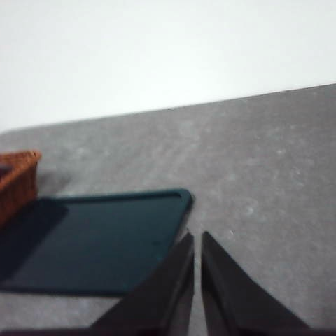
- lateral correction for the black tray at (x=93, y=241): left by 0.120 m
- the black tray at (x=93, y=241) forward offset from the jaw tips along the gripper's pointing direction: 0.208 m
